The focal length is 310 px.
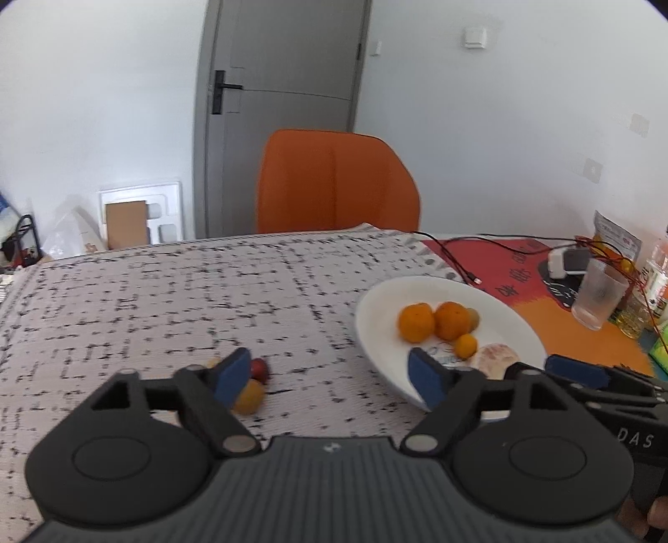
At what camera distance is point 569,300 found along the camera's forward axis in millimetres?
456

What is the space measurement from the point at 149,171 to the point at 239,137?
506 millimetres

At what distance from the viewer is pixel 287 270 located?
15.77 inches

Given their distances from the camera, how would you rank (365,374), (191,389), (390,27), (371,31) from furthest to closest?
(371,31) > (390,27) > (365,374) > (191,389)

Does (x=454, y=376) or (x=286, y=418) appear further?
(x=286, y=418)

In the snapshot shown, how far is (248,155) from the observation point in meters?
1.506

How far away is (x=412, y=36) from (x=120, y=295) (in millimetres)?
1489

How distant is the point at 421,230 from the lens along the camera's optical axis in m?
1.258

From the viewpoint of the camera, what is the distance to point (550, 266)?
522 millimetres

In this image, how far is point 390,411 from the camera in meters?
0.236

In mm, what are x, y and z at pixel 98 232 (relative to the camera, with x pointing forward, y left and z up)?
(1307, 1247, 248)

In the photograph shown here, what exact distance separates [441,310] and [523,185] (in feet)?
2.425

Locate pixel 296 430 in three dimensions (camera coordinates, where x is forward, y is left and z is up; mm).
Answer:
(210, 26, -113)

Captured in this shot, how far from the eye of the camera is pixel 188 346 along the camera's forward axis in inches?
10.26

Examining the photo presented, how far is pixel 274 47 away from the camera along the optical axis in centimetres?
124.4

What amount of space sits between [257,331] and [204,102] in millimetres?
1448

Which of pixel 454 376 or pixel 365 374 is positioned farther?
pixel 365 374
